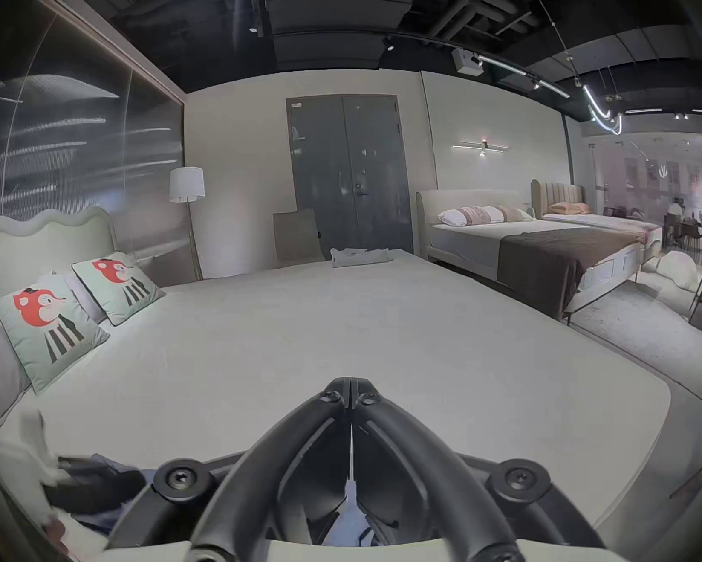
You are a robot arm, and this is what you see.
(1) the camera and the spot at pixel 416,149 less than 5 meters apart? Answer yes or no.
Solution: yes
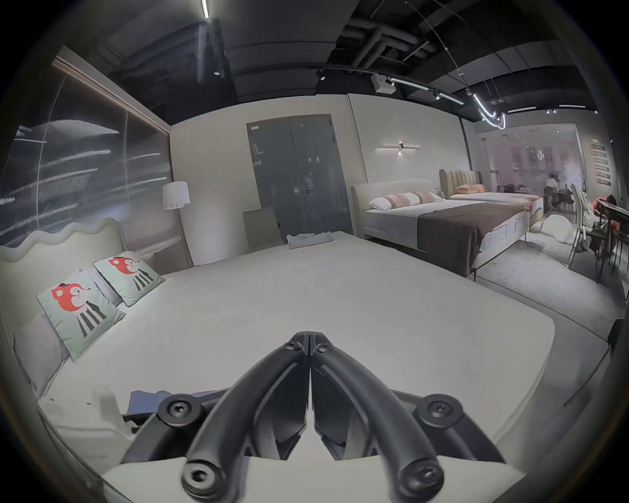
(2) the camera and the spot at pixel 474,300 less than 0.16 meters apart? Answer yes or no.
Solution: no
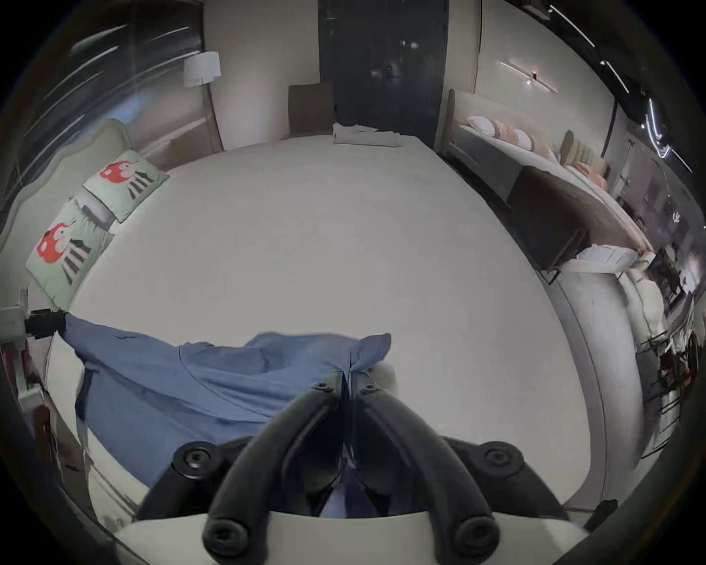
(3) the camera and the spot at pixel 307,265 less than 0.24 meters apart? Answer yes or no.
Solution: no
